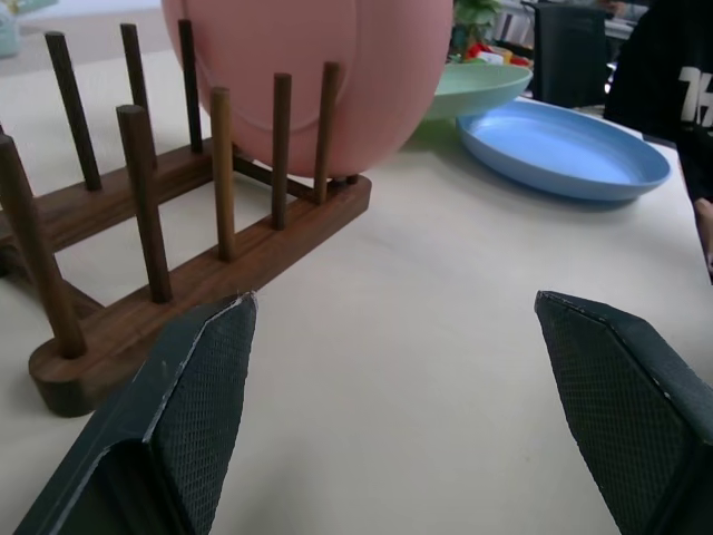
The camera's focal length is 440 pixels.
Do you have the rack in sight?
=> Yes
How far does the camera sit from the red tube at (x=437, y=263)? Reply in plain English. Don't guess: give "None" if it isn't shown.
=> None
